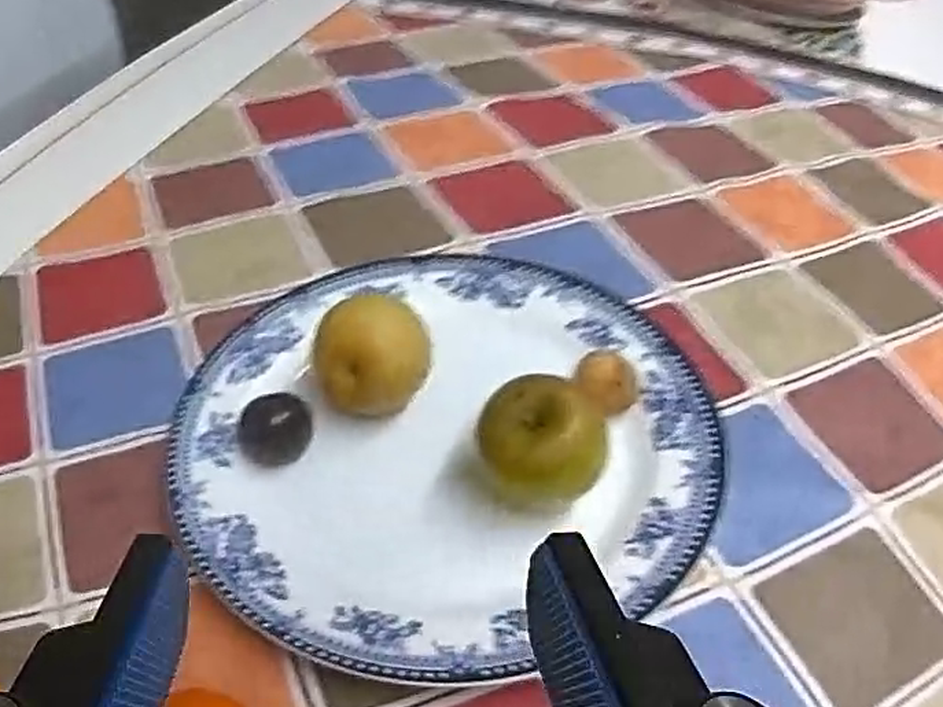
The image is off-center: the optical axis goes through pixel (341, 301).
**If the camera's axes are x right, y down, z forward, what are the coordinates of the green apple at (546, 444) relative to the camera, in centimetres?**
(6.4, 4.0, 28.2)

